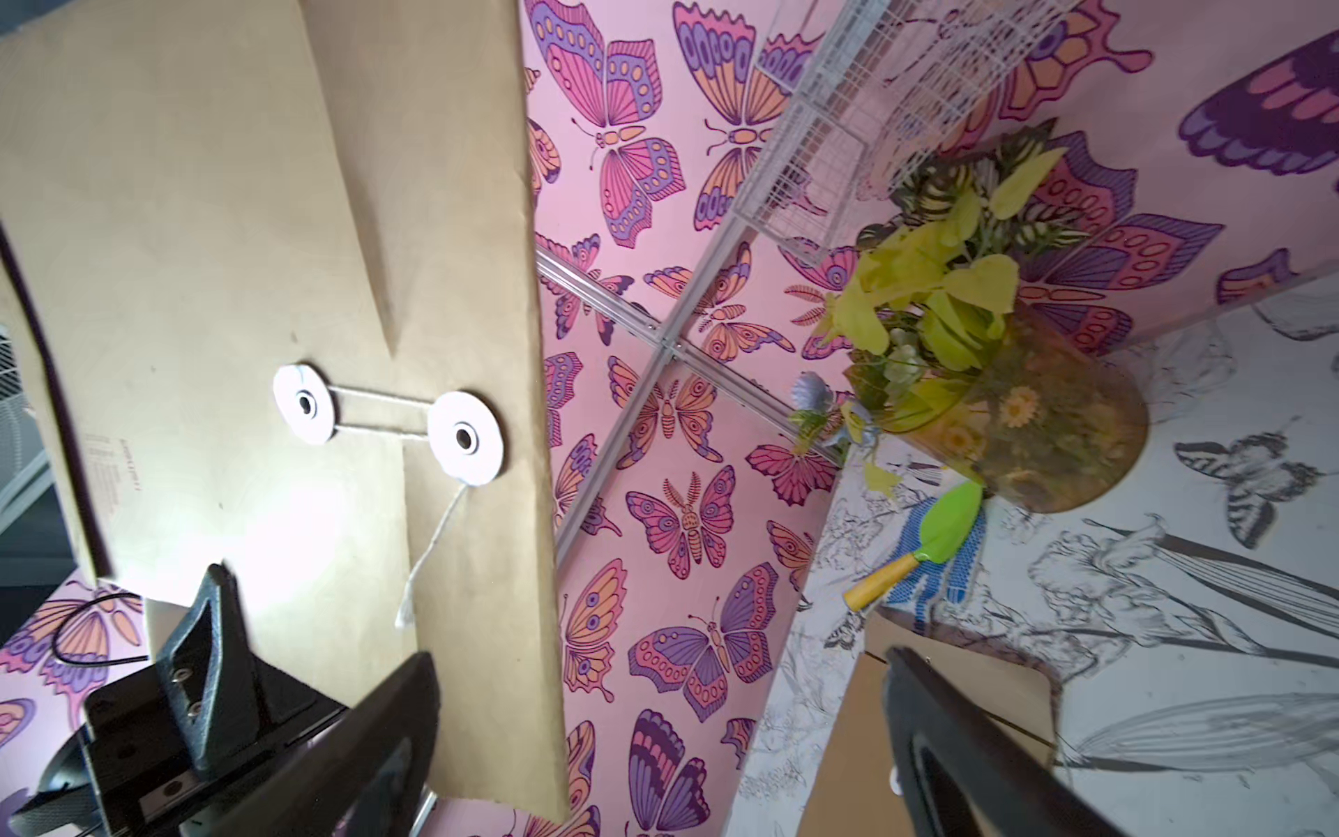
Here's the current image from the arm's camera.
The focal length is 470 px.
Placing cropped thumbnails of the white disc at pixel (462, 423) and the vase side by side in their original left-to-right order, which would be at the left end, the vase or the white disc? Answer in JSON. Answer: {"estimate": "the white disc"}
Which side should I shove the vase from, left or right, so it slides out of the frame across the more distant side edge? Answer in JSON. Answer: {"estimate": "right"}
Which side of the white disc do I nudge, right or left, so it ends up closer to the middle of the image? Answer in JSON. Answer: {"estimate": "left"}
